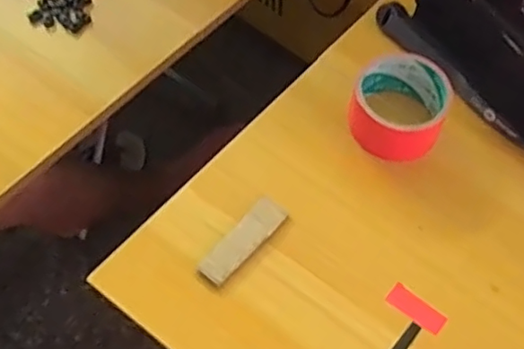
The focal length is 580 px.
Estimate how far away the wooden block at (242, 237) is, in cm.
46.6
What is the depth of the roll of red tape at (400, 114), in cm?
51.7
